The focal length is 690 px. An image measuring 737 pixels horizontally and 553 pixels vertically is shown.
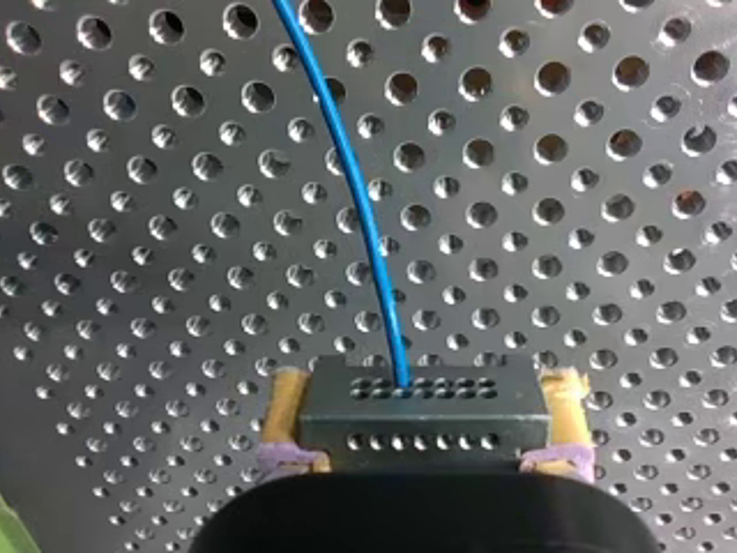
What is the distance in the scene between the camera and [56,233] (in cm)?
23.5

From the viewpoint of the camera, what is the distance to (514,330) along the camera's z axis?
0.762ft

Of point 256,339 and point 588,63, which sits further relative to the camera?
point 256,339

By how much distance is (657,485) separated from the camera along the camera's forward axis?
10.53 inches

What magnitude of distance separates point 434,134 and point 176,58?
7.2 cm

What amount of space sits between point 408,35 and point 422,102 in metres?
0.018

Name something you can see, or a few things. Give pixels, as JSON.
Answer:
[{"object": "connector", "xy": [422, 434]}]

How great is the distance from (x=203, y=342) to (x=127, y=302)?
2.8 centimetres

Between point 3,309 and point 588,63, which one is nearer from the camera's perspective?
point 588,63

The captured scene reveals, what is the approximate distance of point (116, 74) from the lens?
0.198 metres

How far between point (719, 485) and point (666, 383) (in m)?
0.066

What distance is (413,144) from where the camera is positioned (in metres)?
0.198

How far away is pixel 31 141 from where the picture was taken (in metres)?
0.215

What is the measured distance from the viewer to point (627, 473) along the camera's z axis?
0.873 feet

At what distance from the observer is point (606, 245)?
0.688ft

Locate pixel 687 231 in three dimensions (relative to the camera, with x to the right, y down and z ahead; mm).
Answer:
(96, -14, 203)

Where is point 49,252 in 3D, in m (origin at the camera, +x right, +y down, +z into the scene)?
(-0.104, -0.008, 0.236)

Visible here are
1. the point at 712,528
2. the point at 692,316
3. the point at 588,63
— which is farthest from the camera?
the point at 712,528
